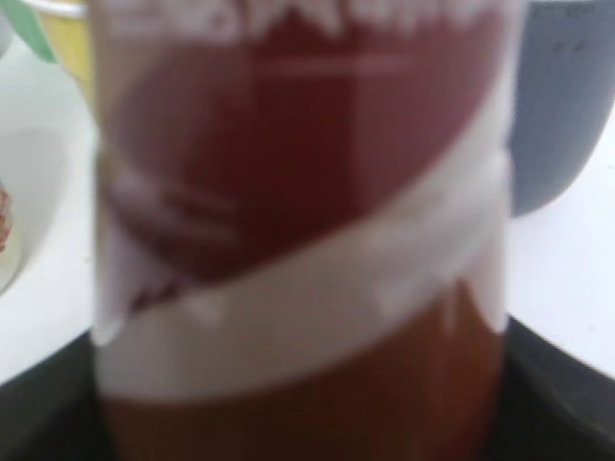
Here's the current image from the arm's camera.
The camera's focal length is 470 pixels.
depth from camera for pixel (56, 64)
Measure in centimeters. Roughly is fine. roughly 26 cm
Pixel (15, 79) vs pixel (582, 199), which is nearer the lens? pixel (582, 199)
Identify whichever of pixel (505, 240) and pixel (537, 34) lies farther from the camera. pixel (505, 240)
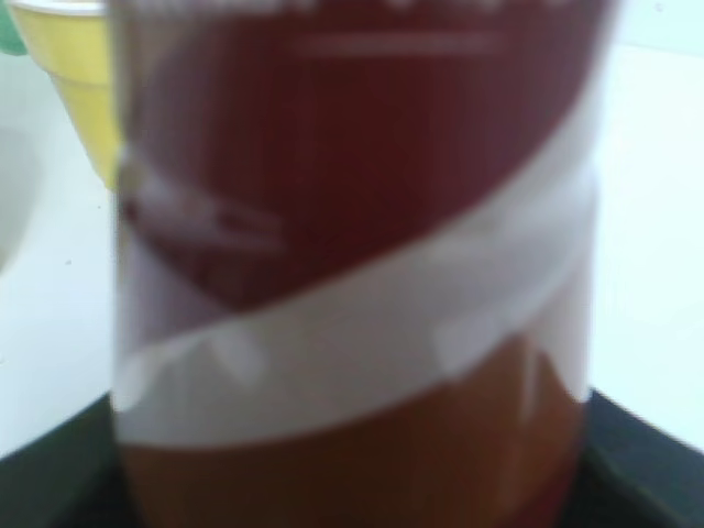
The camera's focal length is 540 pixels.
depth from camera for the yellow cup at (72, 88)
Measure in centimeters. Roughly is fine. roughly 16 cm
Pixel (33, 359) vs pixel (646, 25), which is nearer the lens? pixel (33, 359)
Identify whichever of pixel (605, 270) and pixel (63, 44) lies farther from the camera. pixel (605, 270)
